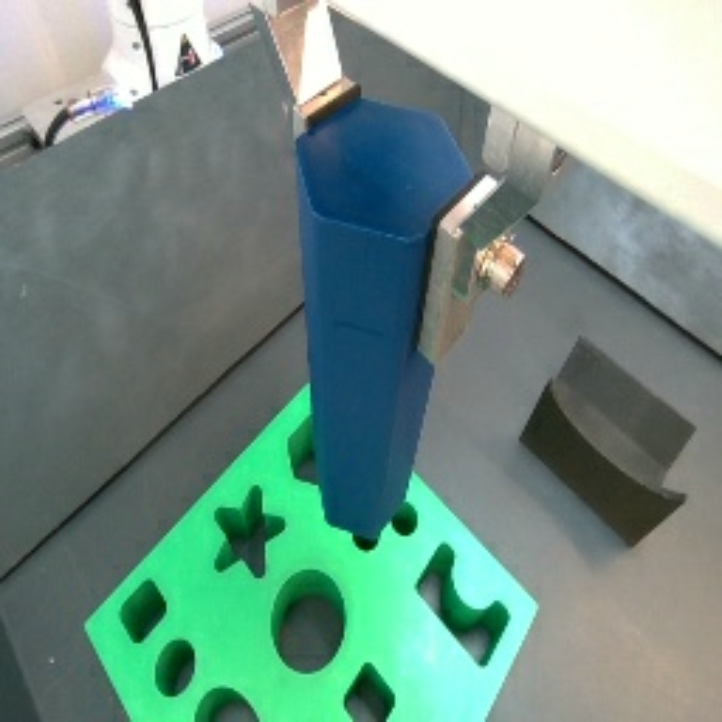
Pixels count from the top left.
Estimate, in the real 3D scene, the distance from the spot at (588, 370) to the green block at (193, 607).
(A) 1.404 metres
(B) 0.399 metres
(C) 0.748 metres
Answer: (B) 0.399 metres
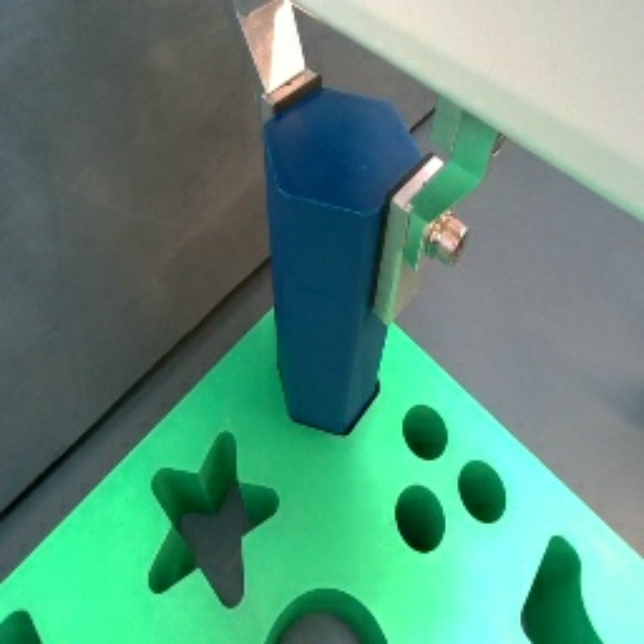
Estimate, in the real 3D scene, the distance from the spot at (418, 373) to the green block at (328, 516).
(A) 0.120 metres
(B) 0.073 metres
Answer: (B) 0.073 metres
